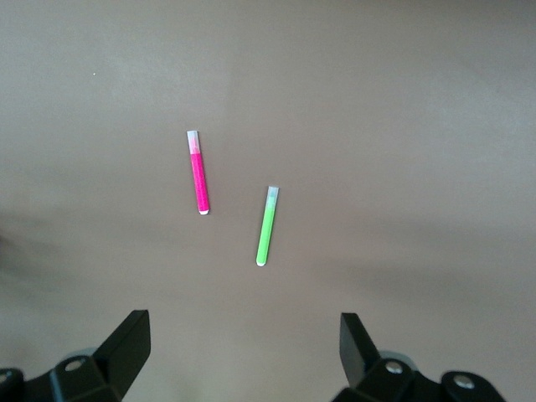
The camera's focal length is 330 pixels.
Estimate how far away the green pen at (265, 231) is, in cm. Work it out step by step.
Physical size ≈ 13.4 cm
Edges: (260, 266), (273, 186)
Apparent size = sqrt((273 - 260)^2 + (266 - 186)^2) = 81 px
Distance = focal length * physical size / apparent size = 330 * 13.4 / 81 = 54.6 cm
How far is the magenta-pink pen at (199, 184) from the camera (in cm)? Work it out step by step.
Physical size ≈ 13.1 cm
Edges: (191, 131), (204, 214)
Apparent size = sqrt((204 - 191)^2 + (214 - 131)^2) = 84 px
Distance = focal length * physical size / apparent size = 330 * 13.1 / 84 = 51.5 cm
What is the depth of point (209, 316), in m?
0.57
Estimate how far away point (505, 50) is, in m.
0.45
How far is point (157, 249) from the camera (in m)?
0.55
